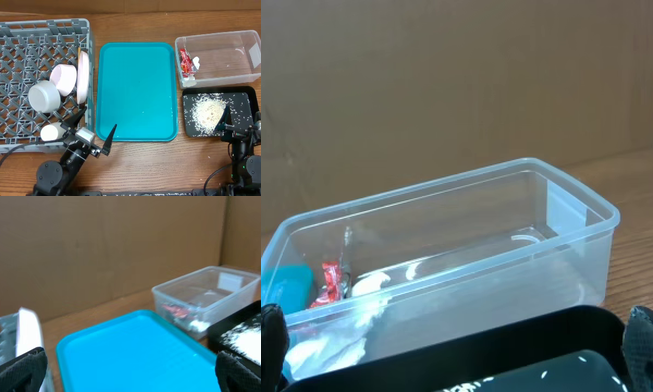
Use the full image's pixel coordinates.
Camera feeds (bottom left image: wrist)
Give me the range from the camera to the teal tray at 131,354. Reply in plain English.
The teal tray at 131,354 is at a depth of 42.4 centimetres.
